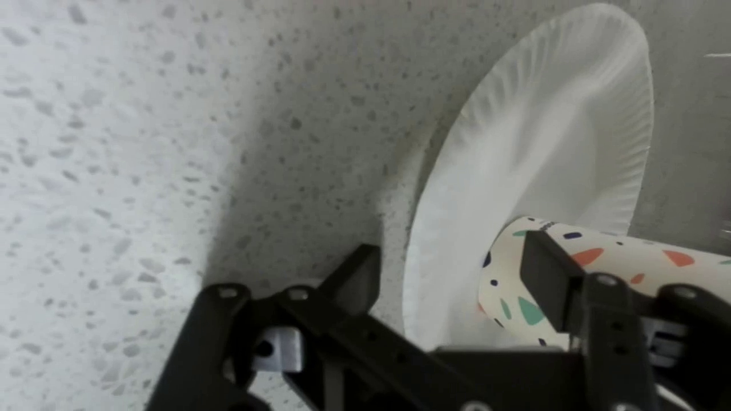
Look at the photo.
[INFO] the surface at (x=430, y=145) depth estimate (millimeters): 162
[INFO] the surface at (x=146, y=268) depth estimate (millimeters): 105
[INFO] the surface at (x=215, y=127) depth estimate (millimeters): 107
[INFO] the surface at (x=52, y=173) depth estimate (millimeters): 87
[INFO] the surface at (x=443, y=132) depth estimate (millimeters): 166
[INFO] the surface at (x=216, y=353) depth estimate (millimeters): 86
